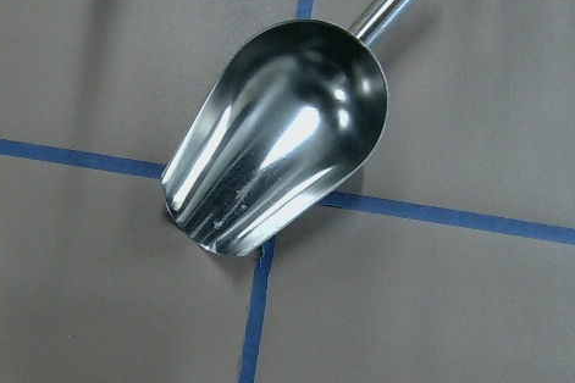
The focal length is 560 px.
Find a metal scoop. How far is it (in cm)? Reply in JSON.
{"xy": [277, 156], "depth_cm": 33.9}
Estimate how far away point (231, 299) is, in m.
0.351
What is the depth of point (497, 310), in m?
0.348
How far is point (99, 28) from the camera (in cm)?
37.1
